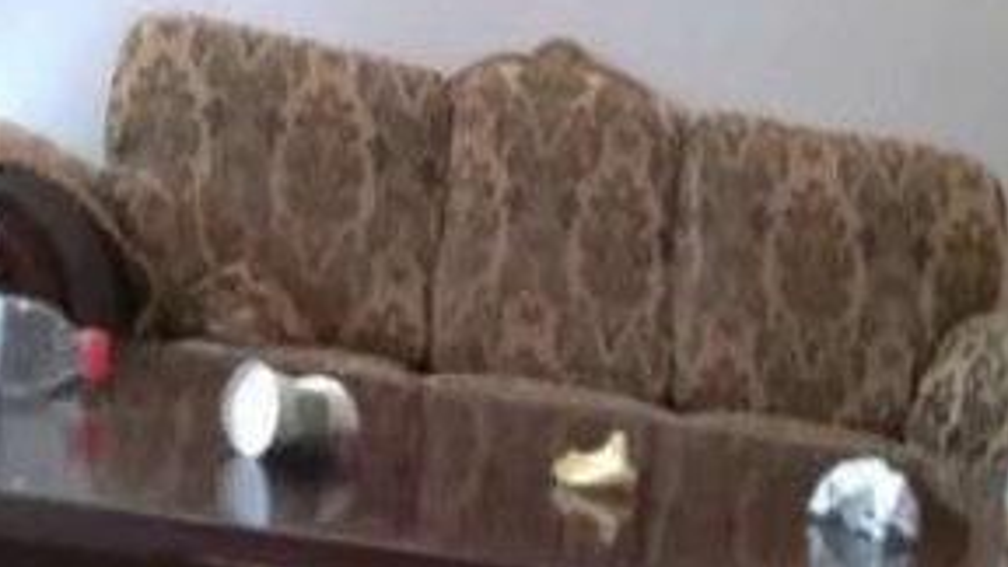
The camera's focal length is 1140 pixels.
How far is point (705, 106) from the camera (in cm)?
284.1
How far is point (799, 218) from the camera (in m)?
2.523
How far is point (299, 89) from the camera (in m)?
2.507
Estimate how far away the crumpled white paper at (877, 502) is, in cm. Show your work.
Real span ~ 8.8 cm
Edges: (810, 502), (918, 502)
Apparent span = 918 - 810 = 108 px
Distance from the camera = focal length * real span / apparent span = 1140 * 8.8 / 108 = 92.9 cm
